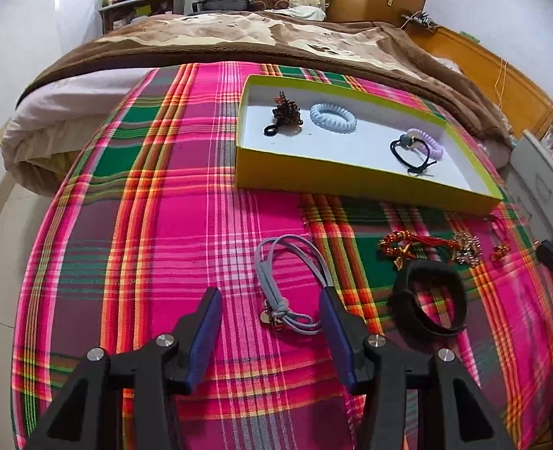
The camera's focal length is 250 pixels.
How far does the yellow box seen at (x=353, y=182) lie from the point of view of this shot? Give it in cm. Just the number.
16.5

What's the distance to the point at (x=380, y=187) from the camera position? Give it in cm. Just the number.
17.0

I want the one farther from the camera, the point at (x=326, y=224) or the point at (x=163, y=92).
point at (x=163, y=92)

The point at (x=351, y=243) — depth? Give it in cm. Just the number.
15.7

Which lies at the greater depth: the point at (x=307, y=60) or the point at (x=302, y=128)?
point at (x=307, y=60)

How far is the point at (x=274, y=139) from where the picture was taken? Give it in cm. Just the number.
20.9

